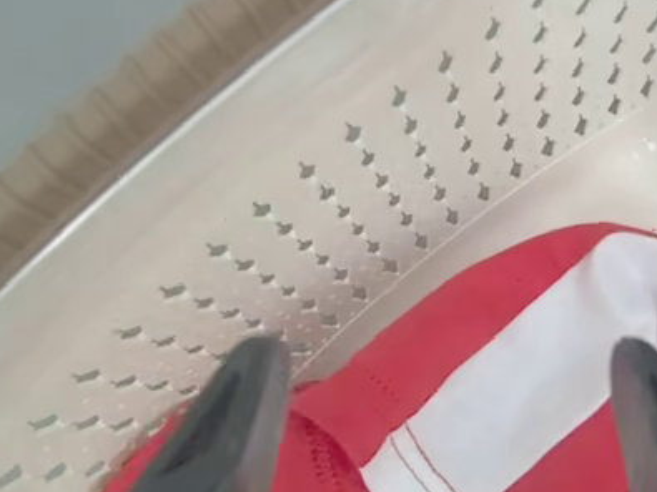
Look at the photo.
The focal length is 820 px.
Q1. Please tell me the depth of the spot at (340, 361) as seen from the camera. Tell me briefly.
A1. Measured from the camera, the spot at (340, 361) is 26.3 centimeters away.

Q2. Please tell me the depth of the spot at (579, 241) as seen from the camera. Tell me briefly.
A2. Measured from the camera, the spot at (579, 241) is 22.1 centimeters away.

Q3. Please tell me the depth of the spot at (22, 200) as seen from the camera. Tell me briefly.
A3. Measured from the camera, the spot at (22, 200) is 14.3 centimeters away.

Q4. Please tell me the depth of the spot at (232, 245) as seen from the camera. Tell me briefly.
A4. Measured from the camera, the spot at (232, 245) is 19.2 centimeters away.

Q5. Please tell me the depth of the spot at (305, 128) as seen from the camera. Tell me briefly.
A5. Measured from the camera, the spot at (305, 128) is 17.9 centimeters away.

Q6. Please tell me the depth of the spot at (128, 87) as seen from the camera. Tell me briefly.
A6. Measured from the camera, the spot at (128, 87) is 14.3 centimeters away.

